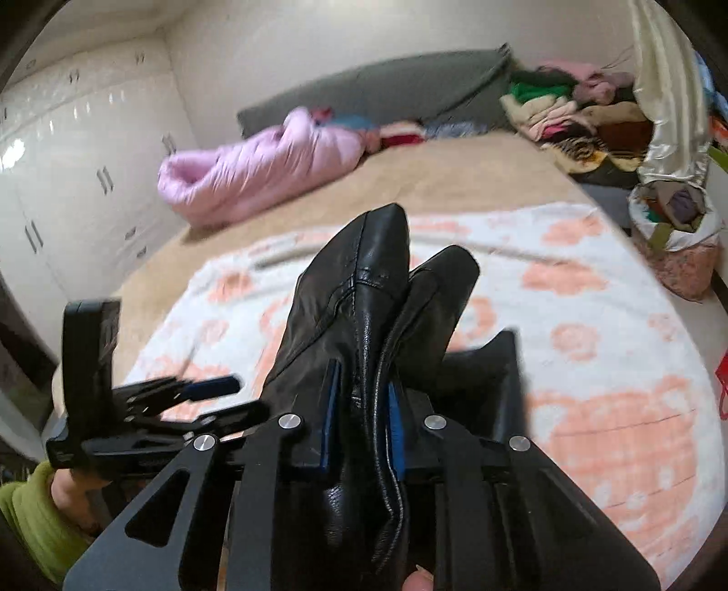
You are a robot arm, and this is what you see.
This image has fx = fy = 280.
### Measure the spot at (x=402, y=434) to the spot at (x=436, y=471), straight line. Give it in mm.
16 millimetres

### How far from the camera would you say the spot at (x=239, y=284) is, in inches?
23 inches

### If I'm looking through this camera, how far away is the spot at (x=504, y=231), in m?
0.49 metres

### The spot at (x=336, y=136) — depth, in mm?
1137 millimetres

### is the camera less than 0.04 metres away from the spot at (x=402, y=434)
No

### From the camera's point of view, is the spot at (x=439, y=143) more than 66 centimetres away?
Yes

